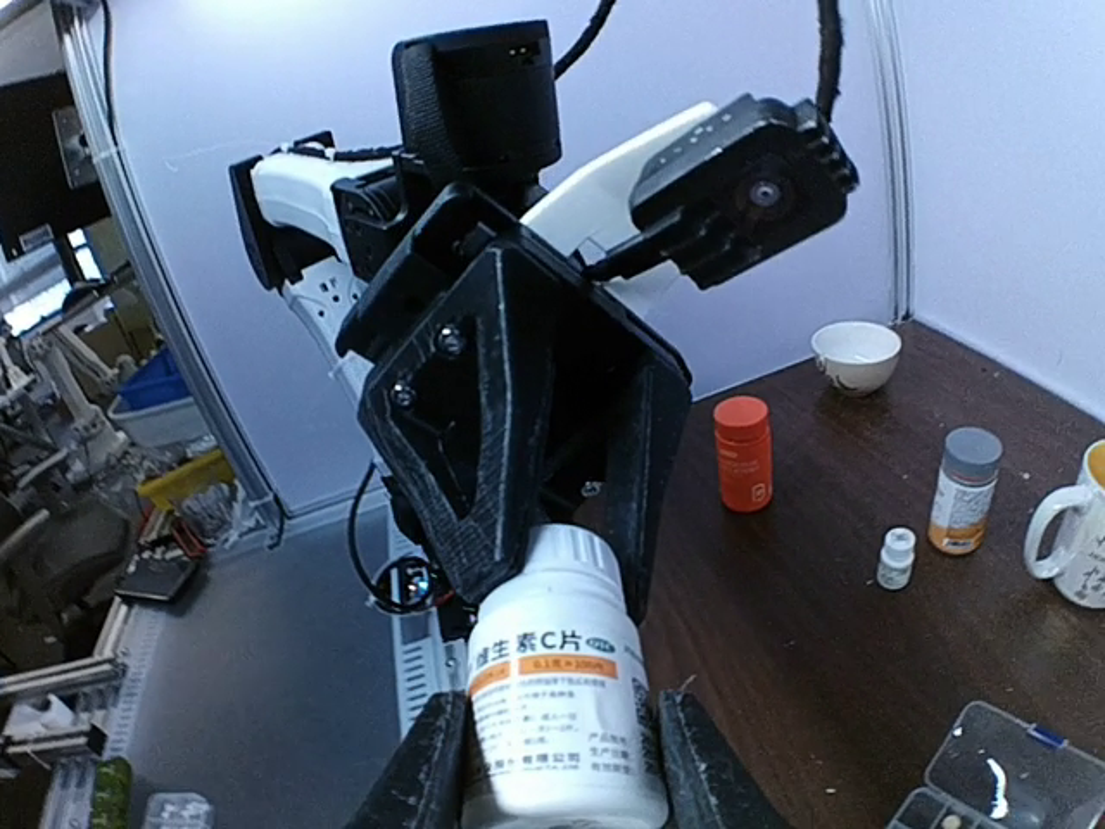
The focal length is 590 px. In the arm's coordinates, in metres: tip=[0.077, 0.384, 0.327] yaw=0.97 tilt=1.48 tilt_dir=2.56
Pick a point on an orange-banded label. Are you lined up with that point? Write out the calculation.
Orange-banded label: pixel (553, 683)
Going straight down, the gripper lands at: (570, 724)
Offset right in the picture ~ 0.001 m
Offset up in the picture ~ -0.002 m
Picture right, in the arm's axes = (cos(yaw), sin(yaw)) = (cos(0.97), sin(0.97)) = (0.565, 0.825)
Picture up, in the arm's axes = (-sin(yaw), cos(yaw)) = (-0.825, 0.565)
Move = offset right * picture right + offset up * picture up = 0.001 * (0.565, 0.825) + (-0.002) * (-0.825, 0.565) = (0.002, 0.000) m
New position = tip + move = (0.077, 0.384) + (0.002, 0.000) = (0.079, 0.384) m
Distance to move = sqrt(0.002**2 + 0.000**2) = 0.002 m
Lined up (within 0.02 m)? 0.002 < 0.02, so yes
